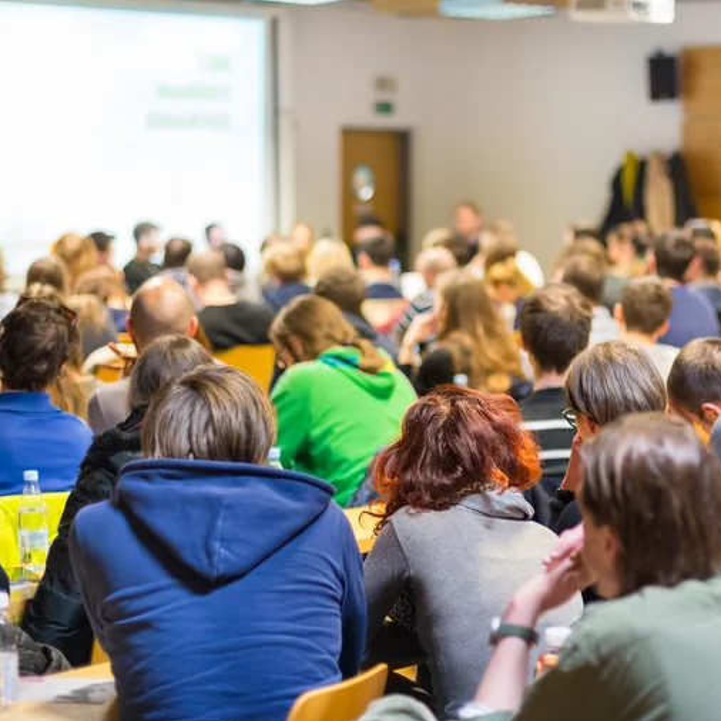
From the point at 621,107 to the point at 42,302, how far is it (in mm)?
10217

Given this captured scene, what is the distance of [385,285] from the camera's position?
29.2 feet

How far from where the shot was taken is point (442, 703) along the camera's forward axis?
2777 millimetres

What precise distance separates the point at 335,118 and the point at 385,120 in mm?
718

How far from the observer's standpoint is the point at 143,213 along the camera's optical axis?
11.9 metres

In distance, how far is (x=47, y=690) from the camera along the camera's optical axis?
2.70m

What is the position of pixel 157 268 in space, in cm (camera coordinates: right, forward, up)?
(-143, 1003, 65)

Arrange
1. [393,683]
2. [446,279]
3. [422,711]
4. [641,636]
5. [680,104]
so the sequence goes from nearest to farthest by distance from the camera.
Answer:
1. [641,636]
2. [422,711]
3. [393,683]
4. [446,279]
5. [680,104]

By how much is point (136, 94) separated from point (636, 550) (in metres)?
10.4

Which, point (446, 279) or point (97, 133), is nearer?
point (446, 279)

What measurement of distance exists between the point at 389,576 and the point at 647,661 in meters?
1.19

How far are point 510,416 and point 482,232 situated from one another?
954 centimetres

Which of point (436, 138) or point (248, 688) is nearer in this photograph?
point (248, 688)

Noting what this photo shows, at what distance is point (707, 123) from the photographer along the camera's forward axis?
13256 mm

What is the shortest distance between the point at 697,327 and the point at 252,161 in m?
6.22

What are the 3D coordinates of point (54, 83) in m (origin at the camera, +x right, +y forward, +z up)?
(-2.40, 11.11, 2.17)

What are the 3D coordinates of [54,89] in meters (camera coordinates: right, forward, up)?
(-2.40, 11.12, 2.13)

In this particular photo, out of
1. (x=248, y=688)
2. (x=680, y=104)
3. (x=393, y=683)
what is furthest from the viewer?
(x=680, y=104)

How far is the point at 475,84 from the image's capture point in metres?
14.5

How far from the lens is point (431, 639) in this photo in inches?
110

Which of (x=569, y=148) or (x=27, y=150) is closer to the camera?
(x=27, y=150)

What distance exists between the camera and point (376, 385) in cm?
486

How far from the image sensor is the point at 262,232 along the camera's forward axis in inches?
497
